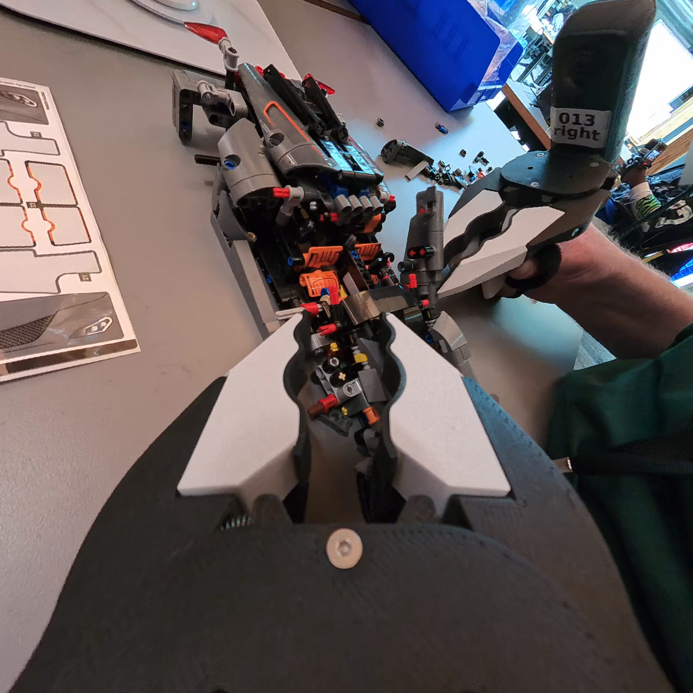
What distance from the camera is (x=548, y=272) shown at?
22.9 centimetres

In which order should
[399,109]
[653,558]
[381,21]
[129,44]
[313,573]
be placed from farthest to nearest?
[381,21] > [399,109] > [129,44] > [653,558] > [313,573]

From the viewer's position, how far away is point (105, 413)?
115 millimetres

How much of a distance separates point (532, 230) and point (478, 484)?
0.201 meters

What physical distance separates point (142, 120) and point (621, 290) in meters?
0.409

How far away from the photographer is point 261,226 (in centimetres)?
16.4

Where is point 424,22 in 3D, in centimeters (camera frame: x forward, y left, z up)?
(44.0, -11.8, 49.0)

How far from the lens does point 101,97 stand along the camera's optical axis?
174 mm

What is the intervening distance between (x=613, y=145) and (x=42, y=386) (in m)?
0.359

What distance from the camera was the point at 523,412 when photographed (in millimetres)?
255

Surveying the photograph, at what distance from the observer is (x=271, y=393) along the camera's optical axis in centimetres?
8.6

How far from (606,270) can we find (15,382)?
398 mm

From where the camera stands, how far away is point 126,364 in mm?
125

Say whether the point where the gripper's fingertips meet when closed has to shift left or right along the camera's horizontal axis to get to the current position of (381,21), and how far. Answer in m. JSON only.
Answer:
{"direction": "right", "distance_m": 0.056}

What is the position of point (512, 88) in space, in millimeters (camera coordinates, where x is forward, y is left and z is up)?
(1401, -799, 1243)

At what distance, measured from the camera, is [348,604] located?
43mm

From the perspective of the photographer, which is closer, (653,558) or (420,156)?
(653,558)

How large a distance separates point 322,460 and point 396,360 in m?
0.080

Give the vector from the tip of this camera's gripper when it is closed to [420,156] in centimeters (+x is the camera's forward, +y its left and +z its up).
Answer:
(18.5, -8.6, 20.4)

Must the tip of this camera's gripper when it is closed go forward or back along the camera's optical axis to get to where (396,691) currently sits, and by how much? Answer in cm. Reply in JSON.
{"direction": "back", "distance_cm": 11.5}

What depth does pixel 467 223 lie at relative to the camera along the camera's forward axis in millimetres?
222

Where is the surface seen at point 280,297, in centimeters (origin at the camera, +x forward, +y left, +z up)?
(16.2, 3.7, 2.7)

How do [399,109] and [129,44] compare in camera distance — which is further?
[399,109]

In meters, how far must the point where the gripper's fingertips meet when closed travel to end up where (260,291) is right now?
0.050

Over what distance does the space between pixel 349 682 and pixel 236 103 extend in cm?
23.1

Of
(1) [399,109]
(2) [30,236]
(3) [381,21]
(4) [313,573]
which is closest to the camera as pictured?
(4) [313,573]

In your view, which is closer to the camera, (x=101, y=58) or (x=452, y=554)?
(x=452, y=554)
